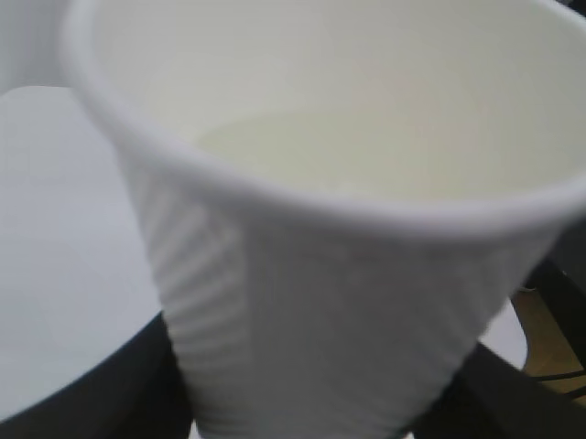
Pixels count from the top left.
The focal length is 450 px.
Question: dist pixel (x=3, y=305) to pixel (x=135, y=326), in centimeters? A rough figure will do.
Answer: 9

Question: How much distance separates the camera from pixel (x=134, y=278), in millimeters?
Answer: 335

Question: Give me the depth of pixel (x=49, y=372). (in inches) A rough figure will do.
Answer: 11

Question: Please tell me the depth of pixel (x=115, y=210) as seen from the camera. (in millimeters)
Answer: 403

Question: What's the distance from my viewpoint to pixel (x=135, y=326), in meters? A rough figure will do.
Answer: 0.30

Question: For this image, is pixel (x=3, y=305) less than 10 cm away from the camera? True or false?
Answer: false

